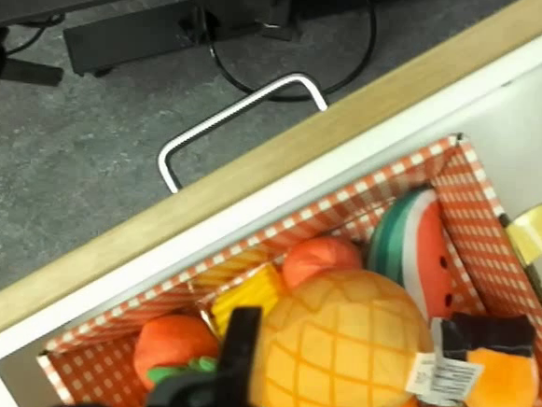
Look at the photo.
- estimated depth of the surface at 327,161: 0.350 meters
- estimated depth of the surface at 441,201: 0.415 meters
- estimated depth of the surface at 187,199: 0.348 meters
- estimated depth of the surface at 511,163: 0.434 meters
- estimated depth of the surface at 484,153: 0.436 meters
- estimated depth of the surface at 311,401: 0.343 meters
